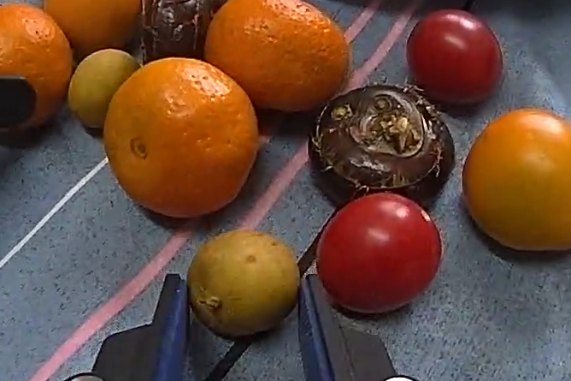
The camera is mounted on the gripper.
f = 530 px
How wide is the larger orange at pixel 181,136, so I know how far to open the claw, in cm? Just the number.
4.2
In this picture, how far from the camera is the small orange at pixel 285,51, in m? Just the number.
0.145
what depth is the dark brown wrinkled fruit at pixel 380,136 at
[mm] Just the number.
138
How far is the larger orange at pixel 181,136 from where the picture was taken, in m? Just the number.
0.128
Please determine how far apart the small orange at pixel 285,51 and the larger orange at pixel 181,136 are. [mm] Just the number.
40
